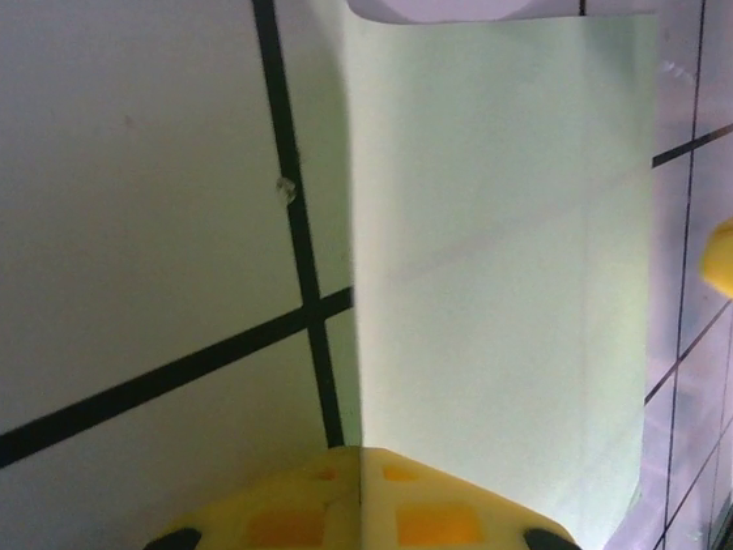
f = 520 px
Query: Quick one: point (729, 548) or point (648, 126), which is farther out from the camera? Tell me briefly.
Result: Of point (648, 126) and point (729, 548), the camera is farther from point (729, 548).
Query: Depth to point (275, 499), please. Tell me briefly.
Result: Point (275, 499) lies at roughly 7.1 centimeters from the camera.
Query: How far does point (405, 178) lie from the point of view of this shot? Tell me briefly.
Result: Along the camera's viewing axis, point (405, 178) is 9.9 centimeters out.
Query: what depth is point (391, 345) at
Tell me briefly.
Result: Looking through the camera, point (391, 345) is about 10.2 centimeters away.
